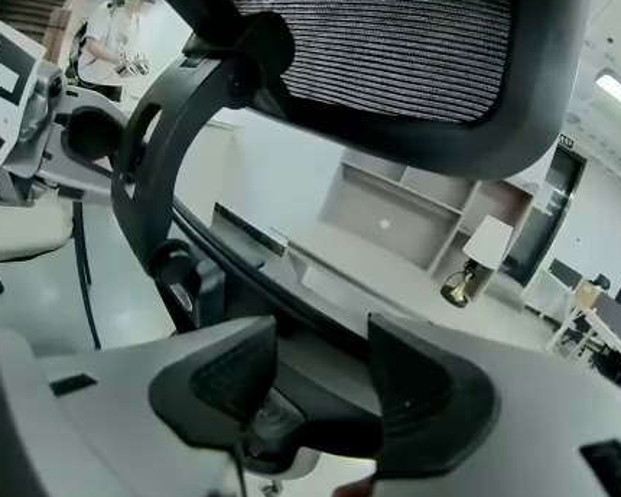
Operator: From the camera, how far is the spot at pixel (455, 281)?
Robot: That's 858 millimetres.
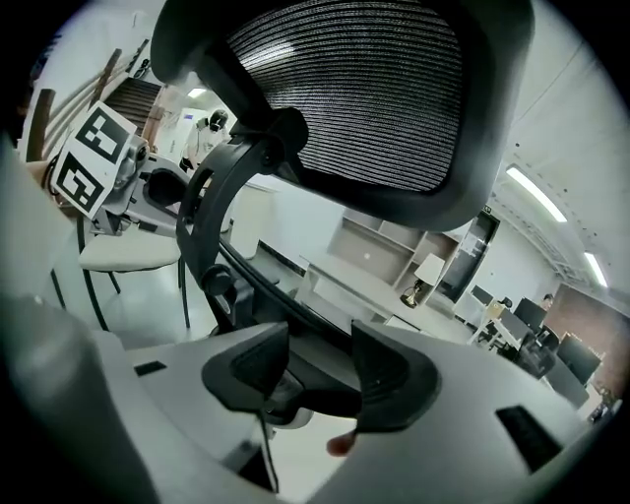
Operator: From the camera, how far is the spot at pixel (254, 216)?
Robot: That's 1302 millimetres.
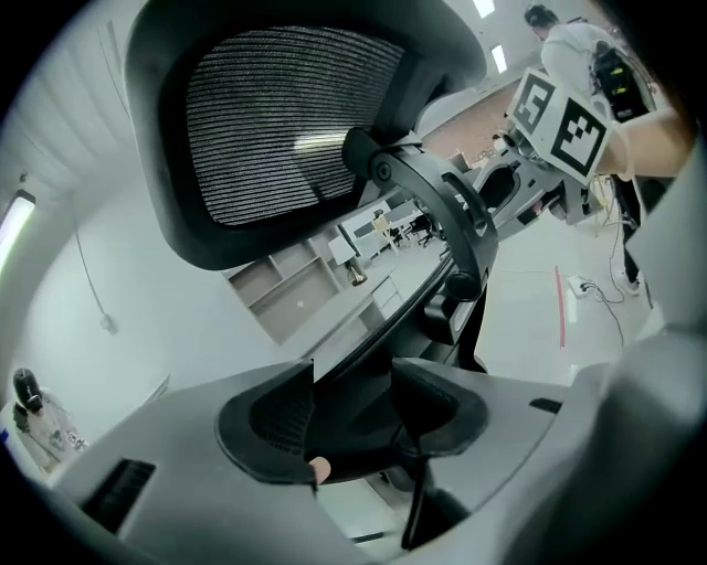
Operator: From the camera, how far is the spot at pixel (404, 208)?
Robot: That's 2887 millimetres.
